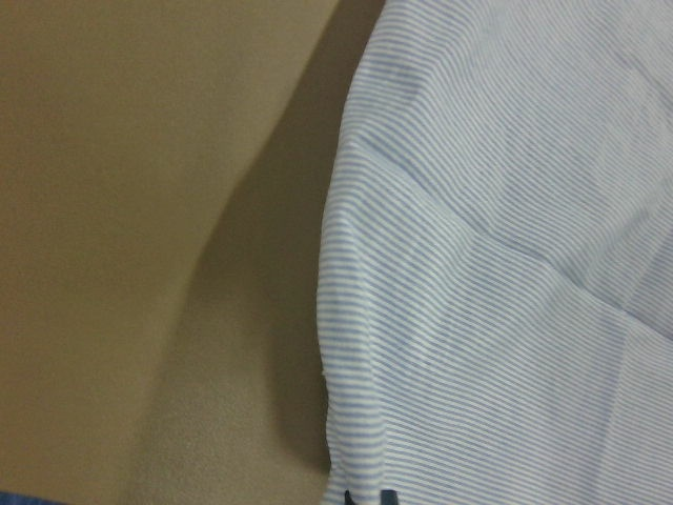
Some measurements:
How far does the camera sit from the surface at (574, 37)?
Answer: ~0.218 m.
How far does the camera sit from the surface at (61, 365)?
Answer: ~0.152 m.
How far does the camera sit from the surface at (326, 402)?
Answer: ~0.187 m.
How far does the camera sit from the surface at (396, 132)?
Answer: ~0.173 m.
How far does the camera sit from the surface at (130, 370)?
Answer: ~0.160 m.
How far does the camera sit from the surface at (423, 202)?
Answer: ~0.180 m.
